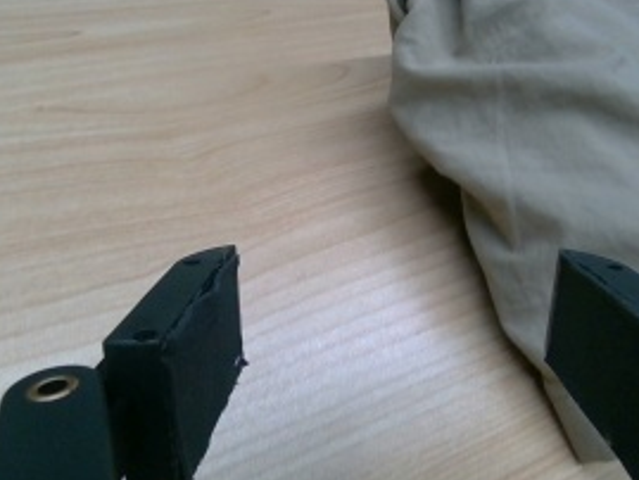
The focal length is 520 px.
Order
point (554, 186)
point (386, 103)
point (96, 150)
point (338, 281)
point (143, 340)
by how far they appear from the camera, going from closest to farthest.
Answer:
point (143, 340)
point (554, 186)
point (338, 281)
point (96, 150)
point (386, 103)

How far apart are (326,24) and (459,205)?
14.4 cm

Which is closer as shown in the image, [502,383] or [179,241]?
[502,383]

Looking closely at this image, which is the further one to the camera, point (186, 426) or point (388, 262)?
point (388, 262)

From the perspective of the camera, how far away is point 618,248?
14.3 cm

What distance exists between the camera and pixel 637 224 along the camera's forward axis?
143 millimetres

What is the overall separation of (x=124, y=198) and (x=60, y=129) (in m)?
0.05

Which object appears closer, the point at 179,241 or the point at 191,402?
the point at 191,402

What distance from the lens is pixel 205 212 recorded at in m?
0.19

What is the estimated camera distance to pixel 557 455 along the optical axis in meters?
0.14

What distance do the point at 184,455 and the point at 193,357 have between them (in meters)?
0.01

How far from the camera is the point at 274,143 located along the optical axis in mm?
219

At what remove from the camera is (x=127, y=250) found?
0.579 ft

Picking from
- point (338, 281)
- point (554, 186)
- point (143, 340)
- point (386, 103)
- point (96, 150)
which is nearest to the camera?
point (143, 340)

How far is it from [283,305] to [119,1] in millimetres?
210

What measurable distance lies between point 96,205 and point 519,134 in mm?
147

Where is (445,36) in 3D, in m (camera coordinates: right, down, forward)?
(0.045, -0.072, 0.183)

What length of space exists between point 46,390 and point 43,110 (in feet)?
0.60

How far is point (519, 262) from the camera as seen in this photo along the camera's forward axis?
0.510 ft

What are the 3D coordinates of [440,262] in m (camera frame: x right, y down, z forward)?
(0.044, 0.008, 0.186)

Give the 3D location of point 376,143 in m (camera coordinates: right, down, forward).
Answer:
(0.025, -0.042, 0.226)

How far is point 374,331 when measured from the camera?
0.17 m

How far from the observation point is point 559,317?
0.302ft
